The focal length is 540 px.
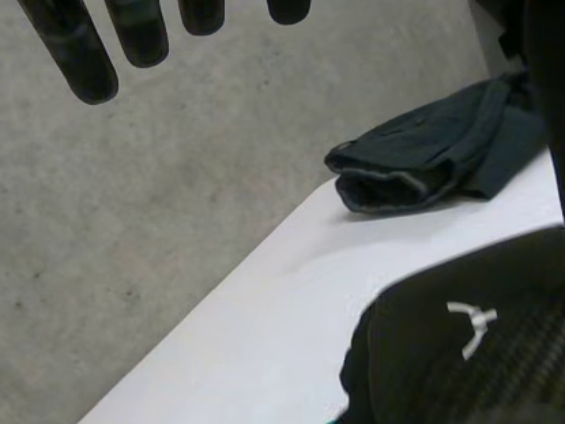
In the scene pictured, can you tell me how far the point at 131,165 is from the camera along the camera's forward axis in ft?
2.461

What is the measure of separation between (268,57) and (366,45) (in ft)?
1.057

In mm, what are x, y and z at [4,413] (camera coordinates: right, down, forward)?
(-304, 221, 592)

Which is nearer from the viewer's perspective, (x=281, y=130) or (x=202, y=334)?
(x=202, y=334)

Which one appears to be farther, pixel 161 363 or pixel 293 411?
pixel 161 363

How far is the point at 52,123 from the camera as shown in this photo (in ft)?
2.250

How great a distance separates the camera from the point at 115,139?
739 millimetres

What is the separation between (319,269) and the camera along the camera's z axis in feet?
2.093

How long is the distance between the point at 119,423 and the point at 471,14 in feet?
5.018

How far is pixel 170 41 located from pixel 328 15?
417 millimetres

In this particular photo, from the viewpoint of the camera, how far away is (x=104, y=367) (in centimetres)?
67.4

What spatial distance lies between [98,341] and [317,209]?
1.255ft

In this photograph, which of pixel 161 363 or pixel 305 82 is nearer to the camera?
pixel 161 363

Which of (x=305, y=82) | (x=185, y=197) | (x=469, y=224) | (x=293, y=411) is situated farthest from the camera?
(x=305, y=82)

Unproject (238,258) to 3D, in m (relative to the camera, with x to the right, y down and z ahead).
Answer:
(-0.068, 0.073, 0.845)

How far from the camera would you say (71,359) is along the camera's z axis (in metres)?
0.649

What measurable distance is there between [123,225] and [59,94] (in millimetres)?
187

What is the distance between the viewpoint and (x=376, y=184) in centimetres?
65.7

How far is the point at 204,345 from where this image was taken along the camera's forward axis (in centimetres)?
62.4

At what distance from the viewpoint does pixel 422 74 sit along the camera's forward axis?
1340 millimetres

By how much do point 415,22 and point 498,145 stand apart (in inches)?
35.29

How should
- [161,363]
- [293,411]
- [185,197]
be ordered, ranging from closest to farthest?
1. [293,411]
2. [161,363]
3. [185,197]

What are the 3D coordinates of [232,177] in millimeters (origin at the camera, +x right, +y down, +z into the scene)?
(-81, -55, 866)
